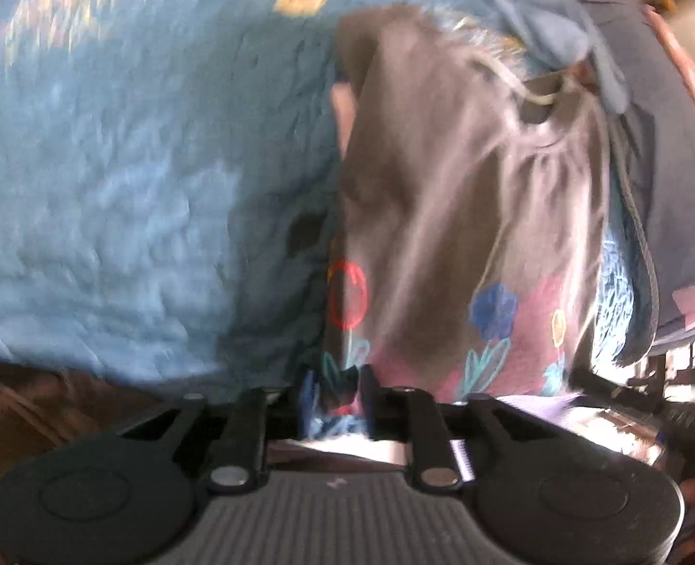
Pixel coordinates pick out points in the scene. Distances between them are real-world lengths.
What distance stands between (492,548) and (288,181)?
0.615ft

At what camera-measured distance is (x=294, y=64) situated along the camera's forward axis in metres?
0.204

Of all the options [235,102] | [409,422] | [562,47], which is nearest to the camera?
[409,422]

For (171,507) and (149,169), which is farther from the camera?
(149,169)

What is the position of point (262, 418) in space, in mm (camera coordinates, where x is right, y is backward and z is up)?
(-20, -80, -33)

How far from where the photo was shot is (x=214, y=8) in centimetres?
18.8

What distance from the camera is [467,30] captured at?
0.968 feet

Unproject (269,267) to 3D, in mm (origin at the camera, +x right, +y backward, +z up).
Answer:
(-40, -181, 8)

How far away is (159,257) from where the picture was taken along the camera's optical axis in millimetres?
160

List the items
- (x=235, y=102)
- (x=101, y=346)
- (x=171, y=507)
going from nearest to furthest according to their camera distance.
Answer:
(x=171, y=507)
(x=101, y=346)
(x=235, y=102)

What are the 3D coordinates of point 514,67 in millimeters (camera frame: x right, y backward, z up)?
(190, -315, 240)

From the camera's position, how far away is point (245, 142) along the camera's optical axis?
0.184 metres

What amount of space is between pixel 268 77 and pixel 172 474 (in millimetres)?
218

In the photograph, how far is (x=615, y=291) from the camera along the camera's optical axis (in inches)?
13.92

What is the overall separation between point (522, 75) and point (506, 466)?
1.351 ft

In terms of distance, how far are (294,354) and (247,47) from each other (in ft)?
0.649

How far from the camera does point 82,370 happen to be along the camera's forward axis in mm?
138

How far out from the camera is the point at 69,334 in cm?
13.6

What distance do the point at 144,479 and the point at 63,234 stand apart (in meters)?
0.155

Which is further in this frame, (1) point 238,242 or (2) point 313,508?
(1) point 238,242

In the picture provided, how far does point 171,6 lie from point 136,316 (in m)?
0.220

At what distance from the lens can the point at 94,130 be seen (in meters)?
0.152

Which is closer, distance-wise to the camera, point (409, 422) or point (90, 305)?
point (409, 422)
